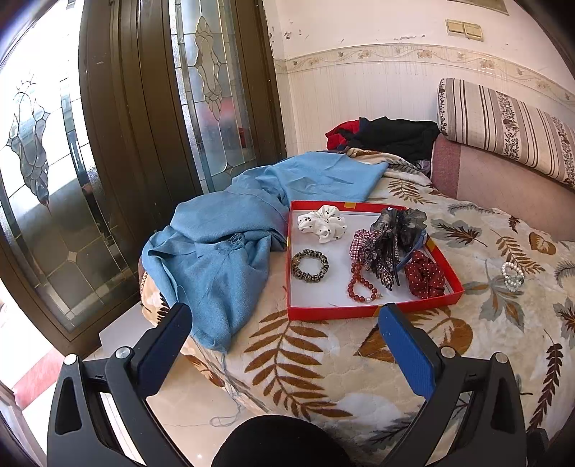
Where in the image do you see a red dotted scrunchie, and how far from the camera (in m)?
(424, 275), 0.275 m

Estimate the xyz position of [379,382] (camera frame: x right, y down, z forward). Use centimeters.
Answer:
(10.3, 15.7, 19.2)

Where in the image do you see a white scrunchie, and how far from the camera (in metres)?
(322, 223), 0.354 metres

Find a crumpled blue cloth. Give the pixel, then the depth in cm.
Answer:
(230,237), 39.3 cm

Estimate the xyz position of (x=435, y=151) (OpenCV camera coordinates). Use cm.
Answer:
(53.8, -32.3, 61.6)

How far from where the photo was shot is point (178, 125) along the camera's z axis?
0.763 metres

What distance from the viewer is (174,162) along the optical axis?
0.812 m

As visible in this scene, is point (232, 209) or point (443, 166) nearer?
point (232, 209)

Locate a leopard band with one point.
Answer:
(310, 265)

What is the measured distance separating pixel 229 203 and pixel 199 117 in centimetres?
62.5

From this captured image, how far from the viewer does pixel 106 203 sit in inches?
25.07

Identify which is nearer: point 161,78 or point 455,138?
point 455,138

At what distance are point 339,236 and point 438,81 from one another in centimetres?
89.5

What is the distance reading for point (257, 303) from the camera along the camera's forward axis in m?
0.310

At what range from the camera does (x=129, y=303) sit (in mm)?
808

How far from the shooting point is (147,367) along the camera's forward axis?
60mm

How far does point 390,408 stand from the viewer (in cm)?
16.5

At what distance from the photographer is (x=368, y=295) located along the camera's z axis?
28.7 centimetres

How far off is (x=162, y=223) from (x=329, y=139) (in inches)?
35.16

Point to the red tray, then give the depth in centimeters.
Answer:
(359, 311), 25.2 centimeters

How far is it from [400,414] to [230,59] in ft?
4.336

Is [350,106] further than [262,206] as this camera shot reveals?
Yes
